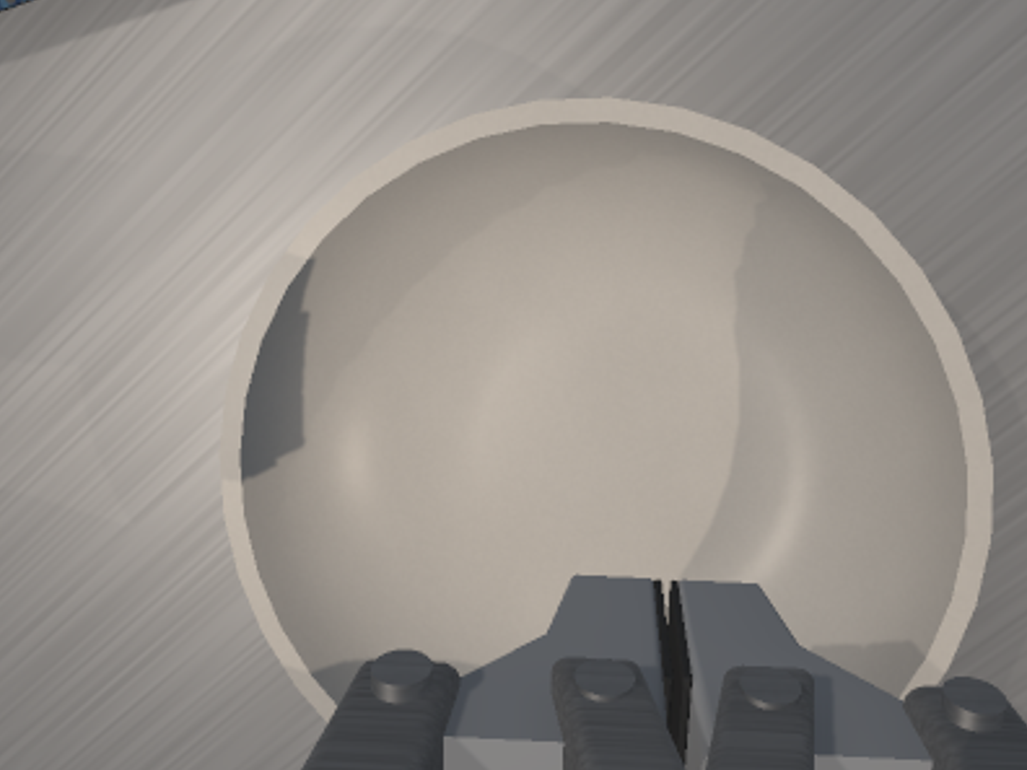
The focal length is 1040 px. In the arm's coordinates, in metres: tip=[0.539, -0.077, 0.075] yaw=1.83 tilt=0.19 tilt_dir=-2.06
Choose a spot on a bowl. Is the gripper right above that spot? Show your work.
Bowl: pixel (600, 400)
Spot straight below the gripper: (687, 490)
Offset right in the image ≈ -0.013 m
Offset up in the image ≈ 0.013 m
Image right, in the arm's axes = (cos(yaw), sin(yaw)) = (cos(1.83), sin(1.83)) = (-0.256, 0.967)
Image up, in the arm's axes = (-sin(yaw), cos(yaw)) = (-0.967, -0.256)
Move = offset right · image right + offset up · image up = -0.013 · (-0.256, 0.967) + 0.013 · (-0.967, -0.256) = (-0.009, -0.016) m
New position = tip + move = (0.539, -0.077) + (-0.009, -0.016) = (0.530, -0.093) m
Distance to move = √((-0.009)² + (-0.016)²) = 0.018 m
Lined up (within 0.02 m)? 0.018 < 0.02, so yes
